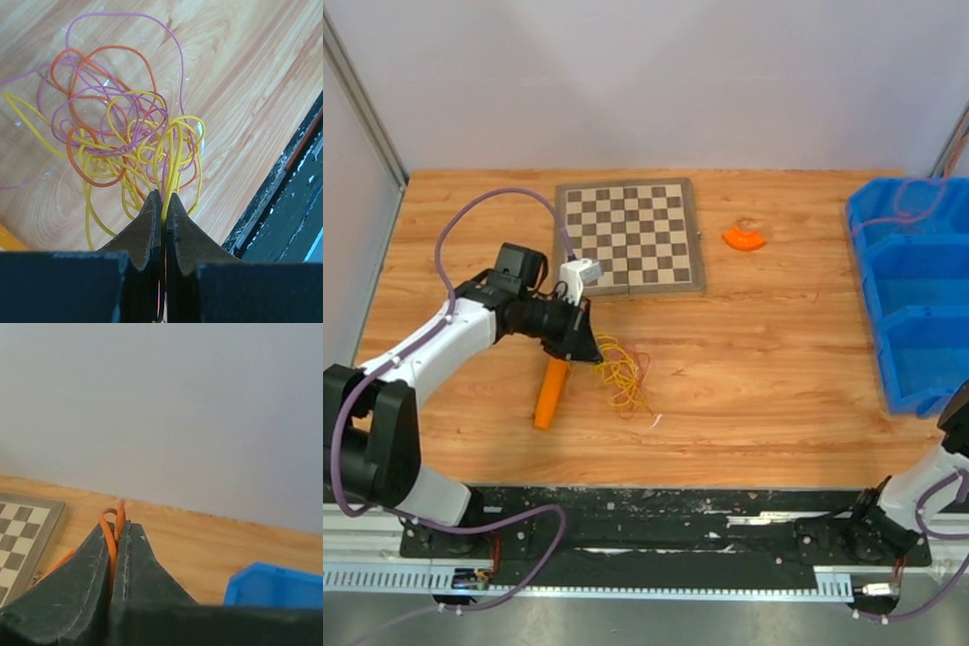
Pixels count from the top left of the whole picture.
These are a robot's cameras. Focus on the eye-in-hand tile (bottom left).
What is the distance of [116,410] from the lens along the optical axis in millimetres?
642

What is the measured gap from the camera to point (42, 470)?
836mm

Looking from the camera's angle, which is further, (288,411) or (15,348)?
(15,348)

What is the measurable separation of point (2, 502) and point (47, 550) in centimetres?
14.7

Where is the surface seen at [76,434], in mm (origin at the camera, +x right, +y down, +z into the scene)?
(-137, -80, 715)

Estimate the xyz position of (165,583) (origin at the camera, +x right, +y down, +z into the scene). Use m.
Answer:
(0.001, 0.020, 0.092)

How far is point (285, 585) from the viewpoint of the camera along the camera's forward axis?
56.8 centimetres

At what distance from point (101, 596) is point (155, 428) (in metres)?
0.561

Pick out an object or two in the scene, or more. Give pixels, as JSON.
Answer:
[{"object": "thin orange wire", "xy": [114, 518]}]

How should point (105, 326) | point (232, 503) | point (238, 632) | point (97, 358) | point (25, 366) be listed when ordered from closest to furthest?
point (238, 632) < point (105, 326) < point (97, 358) < point (25, 366) < point (232, 503)

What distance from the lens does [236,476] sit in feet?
2.188

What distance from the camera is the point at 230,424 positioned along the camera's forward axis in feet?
1.943

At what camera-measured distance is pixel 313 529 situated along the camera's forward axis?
0.702 m

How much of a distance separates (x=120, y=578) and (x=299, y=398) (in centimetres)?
47.5

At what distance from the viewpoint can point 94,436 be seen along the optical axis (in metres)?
0.707

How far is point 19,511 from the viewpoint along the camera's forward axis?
2.620 ft

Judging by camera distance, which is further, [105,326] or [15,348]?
[15,348]

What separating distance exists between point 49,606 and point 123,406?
0.571m
